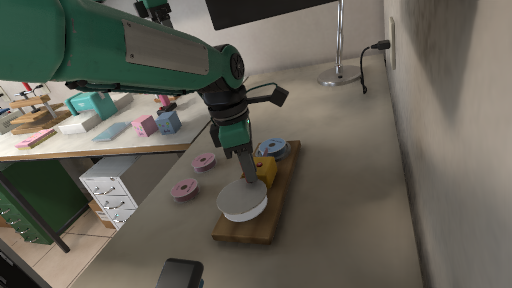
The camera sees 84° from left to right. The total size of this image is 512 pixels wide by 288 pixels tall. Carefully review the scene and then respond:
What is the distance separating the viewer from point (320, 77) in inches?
42.87

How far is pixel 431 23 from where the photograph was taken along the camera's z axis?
0.280m

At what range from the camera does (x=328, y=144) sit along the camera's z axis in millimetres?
725

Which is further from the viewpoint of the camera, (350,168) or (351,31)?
(351,31)

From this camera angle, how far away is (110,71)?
10.44 inches

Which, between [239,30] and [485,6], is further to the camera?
[239,30]

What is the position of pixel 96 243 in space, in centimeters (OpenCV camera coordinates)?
(-108.6, 67.7, 192.8)

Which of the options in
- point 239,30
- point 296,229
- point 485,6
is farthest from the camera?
point 239,30

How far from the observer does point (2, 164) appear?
191.0 cm

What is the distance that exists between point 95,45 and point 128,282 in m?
0.451

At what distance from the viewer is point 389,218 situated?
487 mm

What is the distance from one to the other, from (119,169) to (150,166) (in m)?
0.159

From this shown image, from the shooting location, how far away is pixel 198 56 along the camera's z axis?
1.172 ft

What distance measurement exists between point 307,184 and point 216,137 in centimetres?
23.9

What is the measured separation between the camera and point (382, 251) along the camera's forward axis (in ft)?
1.441

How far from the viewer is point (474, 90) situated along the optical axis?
0.173 metres

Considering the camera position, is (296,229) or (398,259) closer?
(398,259)

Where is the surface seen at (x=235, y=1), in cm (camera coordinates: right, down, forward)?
(-1.4, -9.6, 19.1)

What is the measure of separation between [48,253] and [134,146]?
155.4cm

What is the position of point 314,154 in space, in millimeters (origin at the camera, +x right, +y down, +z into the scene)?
(145, 26, 704)

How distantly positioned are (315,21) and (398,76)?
64.8 cm

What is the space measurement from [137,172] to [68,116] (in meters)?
0.665

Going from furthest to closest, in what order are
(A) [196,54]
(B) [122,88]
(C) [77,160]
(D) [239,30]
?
1. (C) [77,160]
2. (D) [239,30]
3. (A) [196,54]
4. (B) [122,88]
